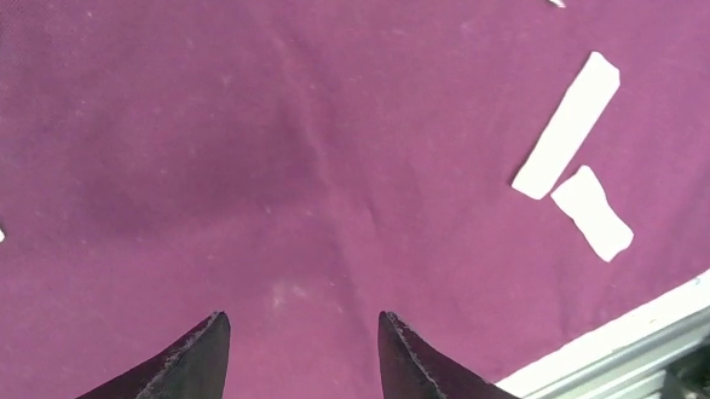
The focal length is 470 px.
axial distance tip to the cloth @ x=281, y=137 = 2.9 inches
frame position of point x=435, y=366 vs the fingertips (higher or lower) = Lower
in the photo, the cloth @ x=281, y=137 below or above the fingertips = Above
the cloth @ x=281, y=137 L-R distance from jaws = Left 0.4 inches
